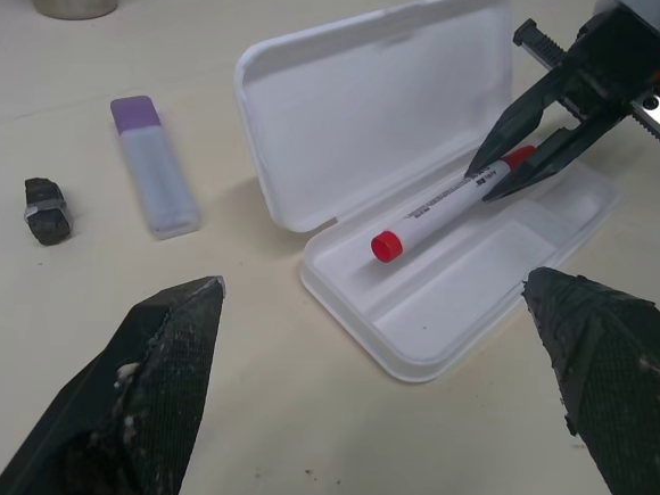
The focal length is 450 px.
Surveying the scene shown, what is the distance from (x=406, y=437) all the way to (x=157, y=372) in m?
0.14

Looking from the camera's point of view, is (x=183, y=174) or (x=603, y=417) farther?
(x=183, y=174)

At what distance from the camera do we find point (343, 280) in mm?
224

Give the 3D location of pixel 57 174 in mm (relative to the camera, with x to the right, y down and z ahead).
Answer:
(-159, -42, 263)

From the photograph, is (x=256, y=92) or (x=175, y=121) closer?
(x=256, y=92)

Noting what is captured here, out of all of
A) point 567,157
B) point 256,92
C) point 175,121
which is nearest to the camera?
point 256,92

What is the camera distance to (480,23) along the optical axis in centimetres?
26.4

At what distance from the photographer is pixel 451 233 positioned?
249mm

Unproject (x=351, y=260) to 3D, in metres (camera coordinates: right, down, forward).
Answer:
(0.011, 0.007, 0.231)

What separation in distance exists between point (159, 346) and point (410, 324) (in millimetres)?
156

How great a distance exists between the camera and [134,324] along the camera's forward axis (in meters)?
0.07

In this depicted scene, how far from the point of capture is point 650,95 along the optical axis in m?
0.21

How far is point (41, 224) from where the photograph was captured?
219 mm

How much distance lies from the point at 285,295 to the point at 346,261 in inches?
1.42

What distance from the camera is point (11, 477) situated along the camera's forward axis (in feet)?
0.18

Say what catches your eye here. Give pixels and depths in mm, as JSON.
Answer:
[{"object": "white pencil case", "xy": [364, 100], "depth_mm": 224}]

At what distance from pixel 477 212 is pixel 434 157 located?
0.04 meters

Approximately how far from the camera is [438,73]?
252 millimetres
